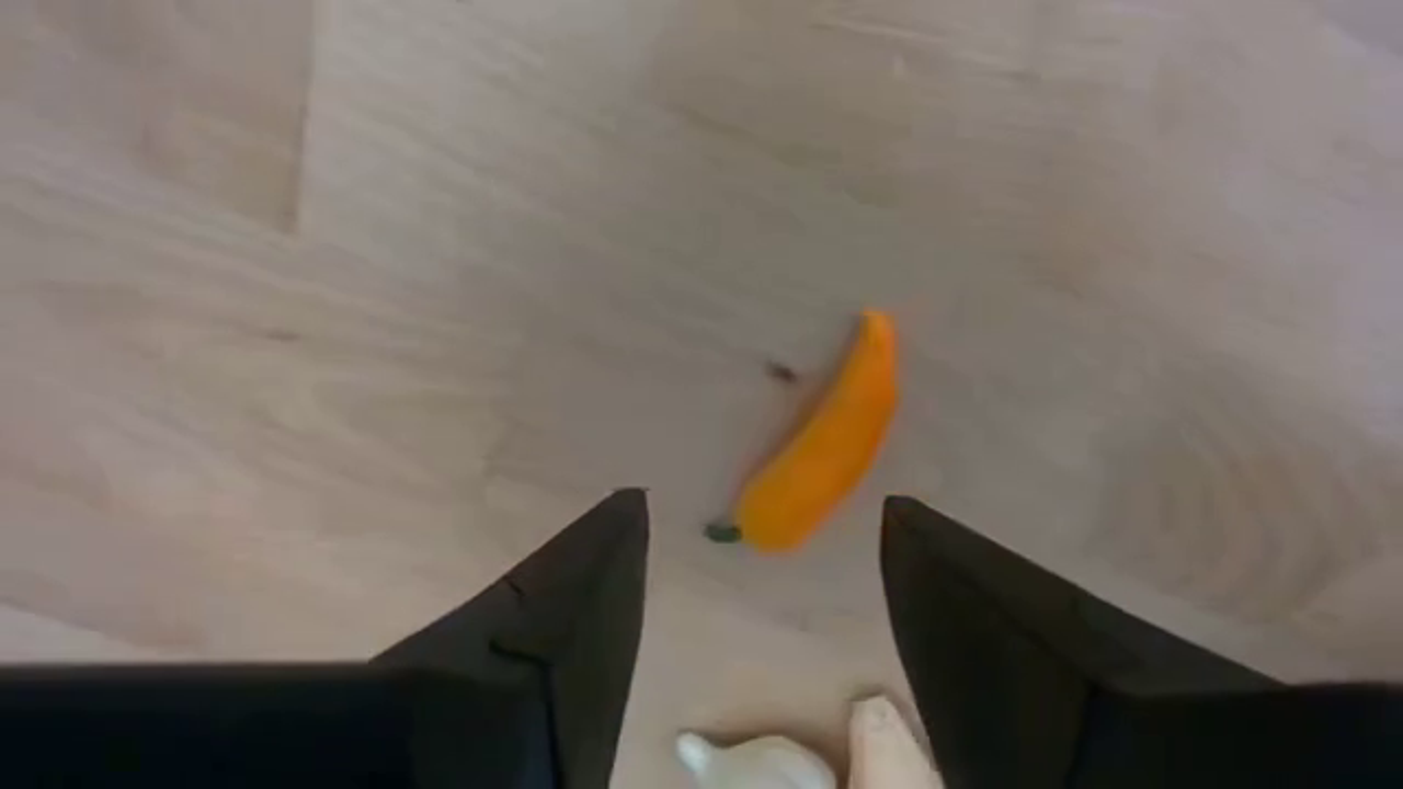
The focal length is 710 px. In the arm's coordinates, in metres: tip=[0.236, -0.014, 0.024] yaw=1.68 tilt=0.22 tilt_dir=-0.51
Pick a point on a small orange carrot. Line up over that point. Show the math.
Small orange carrot: at (823, 459)
Spot straight below the gripper: (780, 412)
Offset right in the picture ≈ 0.009 m
Offset up in the picture ≈ -0.004 m
Picture right, in the arm's axes = (cos(yaw), sin(yaw)) = (cos(1.68), sin(1.68)) = (-0.109, 0.994)
Picture up, in the arm's axes = (-sin(yaw), cos(yaw)) = (-0.994, -0.109)
Move = offset right × picture right + offset up × picture up = 0.009 × (-0.109, 0.994) + (-0.004) × (-0.994, -0.109) = (0.003, 0.009) m
Goal = tip + move = (0.236, -0.014) + (0.003, 0.009) = (0.239, -0.005) m
Distance to move = √(0.003² + 0.009²) = 0.009 m
Lined up before moving (within 0.02 m)? 0.009 < 0.02, so yes
